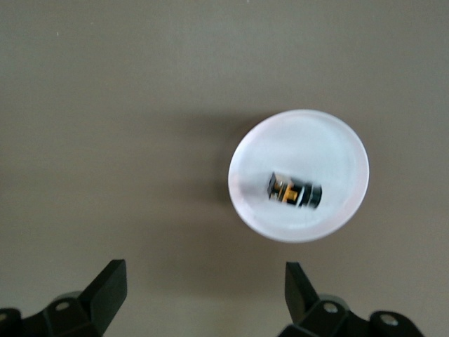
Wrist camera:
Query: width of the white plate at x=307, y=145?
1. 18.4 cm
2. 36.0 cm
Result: 1. 18.4 cm
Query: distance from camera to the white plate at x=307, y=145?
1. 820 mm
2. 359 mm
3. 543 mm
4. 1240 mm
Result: 2. 359 mm
